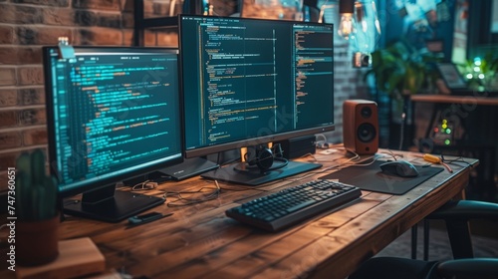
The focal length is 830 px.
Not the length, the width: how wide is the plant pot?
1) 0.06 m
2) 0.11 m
2)
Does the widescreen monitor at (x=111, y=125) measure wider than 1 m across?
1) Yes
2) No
2)
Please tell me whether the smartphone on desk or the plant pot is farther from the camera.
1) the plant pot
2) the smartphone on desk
2)
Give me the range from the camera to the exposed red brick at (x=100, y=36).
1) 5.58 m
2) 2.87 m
2)
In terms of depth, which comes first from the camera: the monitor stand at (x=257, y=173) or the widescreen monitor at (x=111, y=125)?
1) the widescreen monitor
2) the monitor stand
1)
